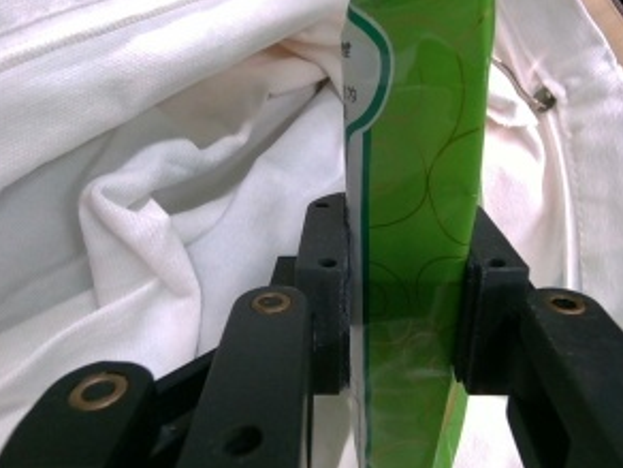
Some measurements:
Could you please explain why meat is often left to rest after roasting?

Resting lets the juices settle back through the meat, so less is lost when it is carved.

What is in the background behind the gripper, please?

Crumpled white fabric with a zipper.

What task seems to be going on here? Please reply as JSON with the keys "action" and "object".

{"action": "gripping and moving", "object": "green package"}

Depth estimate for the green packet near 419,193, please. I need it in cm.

7.6 centimeters

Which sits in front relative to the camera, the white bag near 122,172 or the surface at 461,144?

the surface at 461,144

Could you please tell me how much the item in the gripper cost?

Can't tell from the photo.

